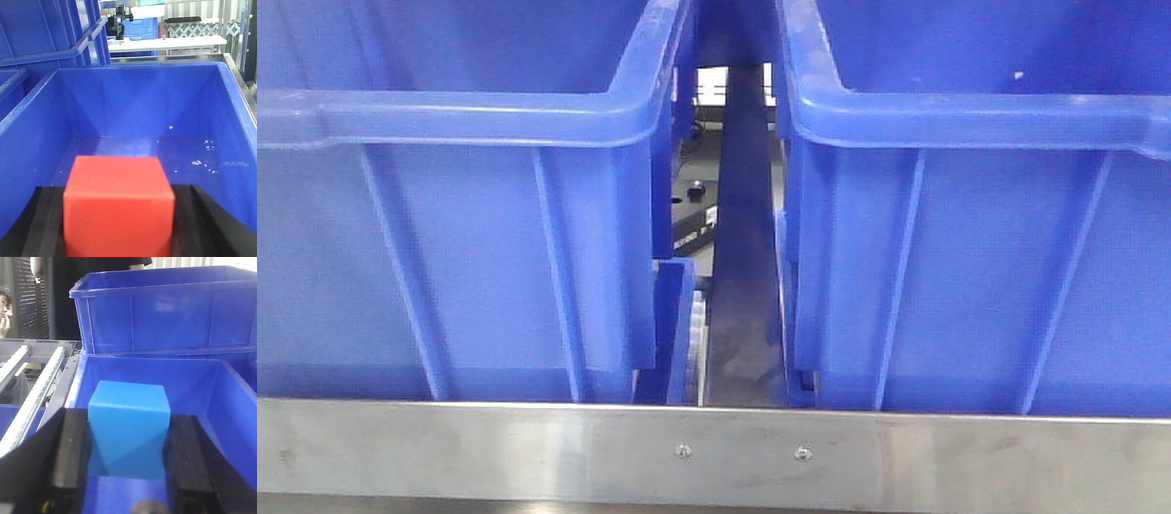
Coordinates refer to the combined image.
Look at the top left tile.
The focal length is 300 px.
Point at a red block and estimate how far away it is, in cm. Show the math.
Location: (119, 216)
Endpoints: (63, 217), (174, 217)
Apparent size = 174 - 63 = 111 px
Actual size: about 3.1 cm
Depth = focal length * actual size / apparent size = 300 * 3.1 / 111 = 8.4 cm
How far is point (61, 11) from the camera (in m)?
0.604
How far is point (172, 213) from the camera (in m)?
0.084
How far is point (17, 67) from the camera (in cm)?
65.4
